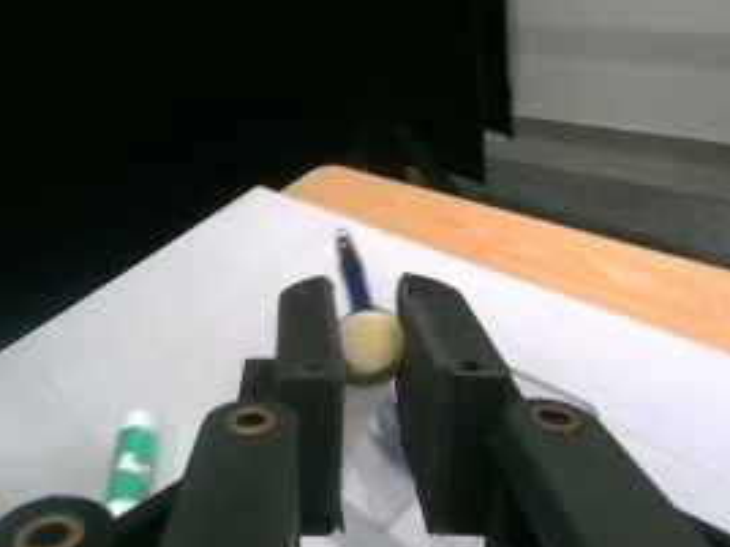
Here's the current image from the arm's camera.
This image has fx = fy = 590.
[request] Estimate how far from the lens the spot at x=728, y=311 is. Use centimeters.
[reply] 41.8 centimeters
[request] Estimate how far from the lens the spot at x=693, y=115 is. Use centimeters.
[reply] 166.5 centimeters
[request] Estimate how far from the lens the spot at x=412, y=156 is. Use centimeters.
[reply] 163.4 centimeters
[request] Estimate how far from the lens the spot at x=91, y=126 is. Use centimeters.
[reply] 98.8 centimeters
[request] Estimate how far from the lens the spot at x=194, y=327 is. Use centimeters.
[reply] 48.7 centimeters
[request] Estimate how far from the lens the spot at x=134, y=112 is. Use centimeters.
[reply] 104.9 centimeters
